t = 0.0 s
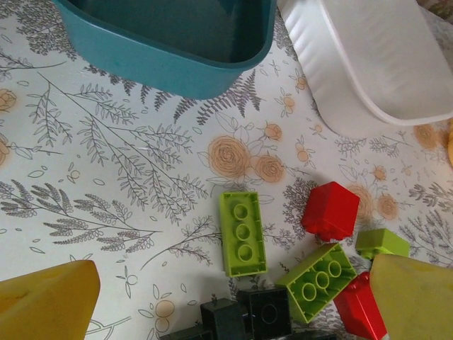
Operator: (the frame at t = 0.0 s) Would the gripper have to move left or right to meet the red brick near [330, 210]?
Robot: right
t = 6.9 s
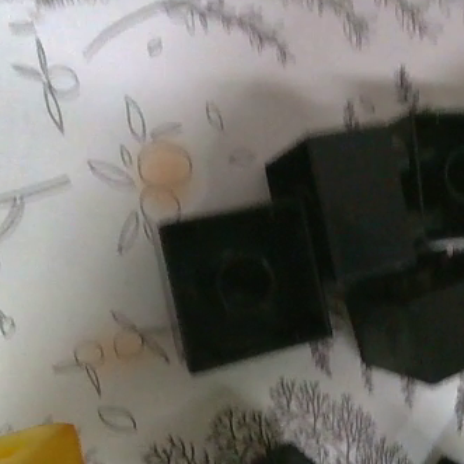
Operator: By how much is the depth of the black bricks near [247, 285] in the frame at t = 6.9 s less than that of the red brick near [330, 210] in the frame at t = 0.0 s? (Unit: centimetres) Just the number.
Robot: 11.3
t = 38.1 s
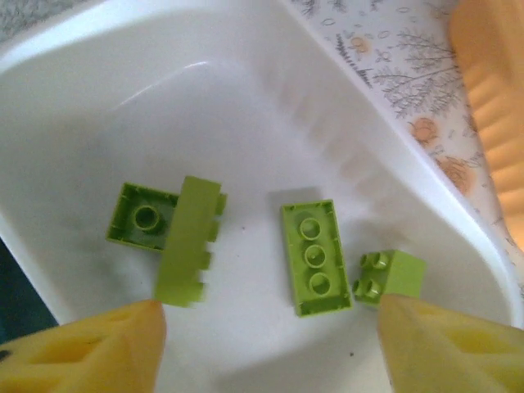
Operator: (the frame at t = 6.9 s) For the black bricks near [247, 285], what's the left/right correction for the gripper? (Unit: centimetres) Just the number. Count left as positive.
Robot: 0.7
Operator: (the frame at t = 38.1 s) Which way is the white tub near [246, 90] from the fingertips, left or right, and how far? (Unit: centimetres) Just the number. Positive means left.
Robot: 1.5
